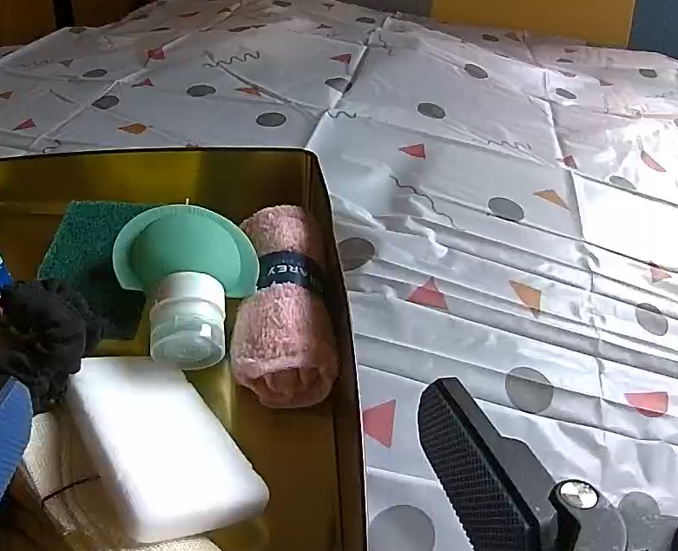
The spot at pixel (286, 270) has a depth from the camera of 269 mm.
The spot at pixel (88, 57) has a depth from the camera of 585 mm.
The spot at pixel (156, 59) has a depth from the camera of 574 mm.
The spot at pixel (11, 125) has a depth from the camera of 449 mm.
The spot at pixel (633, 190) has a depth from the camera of 466 mm.
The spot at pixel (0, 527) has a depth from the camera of 184 mm.
